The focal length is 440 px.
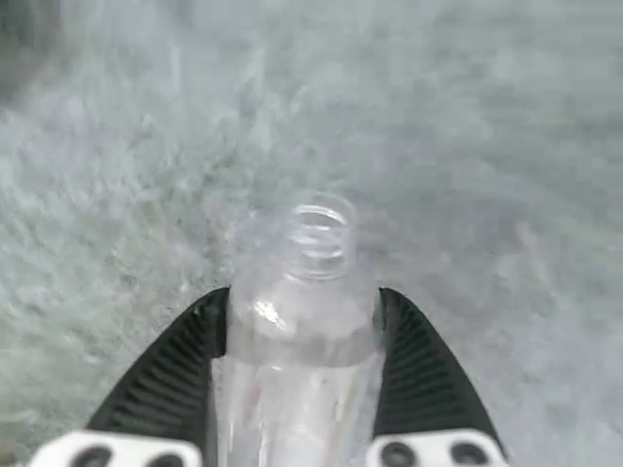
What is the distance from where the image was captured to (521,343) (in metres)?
0.17

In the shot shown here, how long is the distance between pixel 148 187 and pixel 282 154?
0.05m

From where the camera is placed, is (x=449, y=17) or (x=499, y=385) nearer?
(x=449, y=17)

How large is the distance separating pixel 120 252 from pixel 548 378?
0.581ft

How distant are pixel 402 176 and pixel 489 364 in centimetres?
8.9

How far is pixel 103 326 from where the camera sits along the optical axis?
0.18 metres

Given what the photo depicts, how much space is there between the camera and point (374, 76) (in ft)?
0.43

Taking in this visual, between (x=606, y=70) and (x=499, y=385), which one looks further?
(x=499, y=385)

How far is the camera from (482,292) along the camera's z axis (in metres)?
0.16

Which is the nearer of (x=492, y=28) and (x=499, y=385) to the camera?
(x=492, y=28)

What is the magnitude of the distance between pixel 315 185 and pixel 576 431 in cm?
15.9

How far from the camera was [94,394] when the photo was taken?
7.79 inches

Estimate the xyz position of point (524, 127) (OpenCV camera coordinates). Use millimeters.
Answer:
(62, -33, 135)

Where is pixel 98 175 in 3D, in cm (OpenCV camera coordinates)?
(-7.7, -2.1, 15.3)

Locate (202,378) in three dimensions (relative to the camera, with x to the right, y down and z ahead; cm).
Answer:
(-2.6, 3.1, 9.5)

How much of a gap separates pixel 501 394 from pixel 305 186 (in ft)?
0.40

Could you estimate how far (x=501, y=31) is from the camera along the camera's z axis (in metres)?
0.12

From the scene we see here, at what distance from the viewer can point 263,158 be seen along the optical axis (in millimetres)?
145

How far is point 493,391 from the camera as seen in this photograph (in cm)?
18.4

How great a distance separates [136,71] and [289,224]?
6.7cm

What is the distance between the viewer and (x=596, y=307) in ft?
0.54
